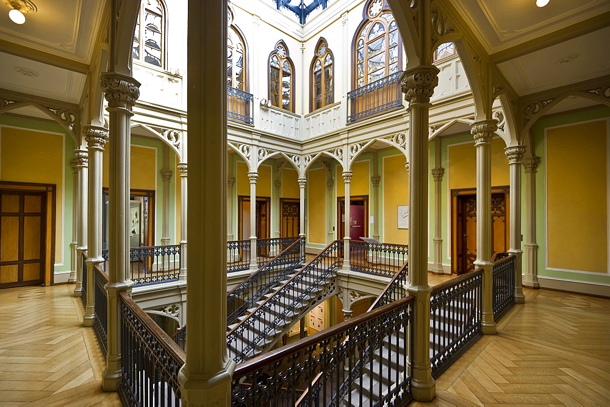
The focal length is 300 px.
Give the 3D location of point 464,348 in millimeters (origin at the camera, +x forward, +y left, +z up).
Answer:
(4117, -2163, -1960)

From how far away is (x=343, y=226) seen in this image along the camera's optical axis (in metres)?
12.8

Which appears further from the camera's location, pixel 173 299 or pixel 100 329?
pixel 173 299

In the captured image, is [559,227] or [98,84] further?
[559,227]

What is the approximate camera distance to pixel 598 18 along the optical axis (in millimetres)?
3721

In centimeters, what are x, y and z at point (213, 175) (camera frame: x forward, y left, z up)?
(172, 52, 16)

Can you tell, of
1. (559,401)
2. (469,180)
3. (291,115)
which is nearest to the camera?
(559,401)

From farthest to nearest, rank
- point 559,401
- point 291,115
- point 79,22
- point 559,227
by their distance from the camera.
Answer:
point 291,115, point 559,227, point 79,22, point 559,401

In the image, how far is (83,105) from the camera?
6055 millimetres

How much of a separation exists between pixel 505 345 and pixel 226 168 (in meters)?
4.65

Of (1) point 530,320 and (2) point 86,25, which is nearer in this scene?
(2) point 86,25

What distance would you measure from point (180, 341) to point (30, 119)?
274 inches

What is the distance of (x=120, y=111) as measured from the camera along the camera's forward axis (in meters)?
3.19

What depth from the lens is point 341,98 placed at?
32.6 feet

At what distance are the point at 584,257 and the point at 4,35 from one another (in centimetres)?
1140

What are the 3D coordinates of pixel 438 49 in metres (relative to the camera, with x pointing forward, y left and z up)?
(8.27, -3.63, 4.18)

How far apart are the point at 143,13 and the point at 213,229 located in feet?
28.0

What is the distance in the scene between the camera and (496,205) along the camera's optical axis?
8664mm

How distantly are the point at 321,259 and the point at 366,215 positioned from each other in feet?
10.4

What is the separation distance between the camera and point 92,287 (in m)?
4.84

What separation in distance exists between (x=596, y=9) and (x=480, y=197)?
8.63 ft

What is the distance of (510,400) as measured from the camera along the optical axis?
9.74 ft

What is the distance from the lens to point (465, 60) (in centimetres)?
433
